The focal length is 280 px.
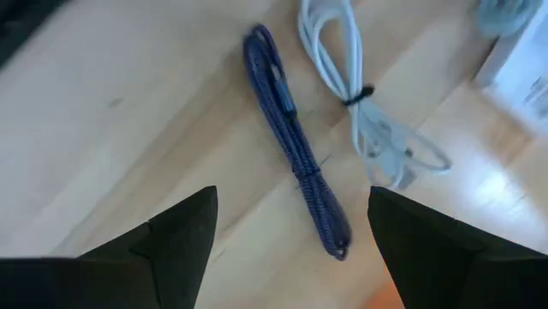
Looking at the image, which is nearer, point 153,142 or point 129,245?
point 129,245

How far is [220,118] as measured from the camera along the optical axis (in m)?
0.143

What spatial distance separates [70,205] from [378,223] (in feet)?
0.451

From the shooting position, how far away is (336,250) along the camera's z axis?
0.175 meters

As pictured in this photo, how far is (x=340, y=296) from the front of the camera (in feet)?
0.643

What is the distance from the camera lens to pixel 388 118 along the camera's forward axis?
168 millimetres

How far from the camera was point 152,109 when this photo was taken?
13.2 centimetres

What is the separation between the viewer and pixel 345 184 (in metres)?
0.175

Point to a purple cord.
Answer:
[291, 136]

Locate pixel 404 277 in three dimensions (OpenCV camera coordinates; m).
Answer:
(0.040, 0.038, 0.085)

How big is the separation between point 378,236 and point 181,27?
12.2cm

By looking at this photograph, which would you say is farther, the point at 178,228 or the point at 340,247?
the point at 340,247

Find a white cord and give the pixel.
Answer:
(368, 112)

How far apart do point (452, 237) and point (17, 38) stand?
166 millimetres

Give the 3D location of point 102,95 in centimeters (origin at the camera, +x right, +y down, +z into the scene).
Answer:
(-7.7, -2.6, 12.4)

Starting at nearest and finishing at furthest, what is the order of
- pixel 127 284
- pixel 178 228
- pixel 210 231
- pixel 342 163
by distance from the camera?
1. pixel 127 284
2. pixel 178 228
3. pixel 210 231
4. pixel 342 163

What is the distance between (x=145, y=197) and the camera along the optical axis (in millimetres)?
141

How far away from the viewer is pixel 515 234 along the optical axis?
0.761 feet
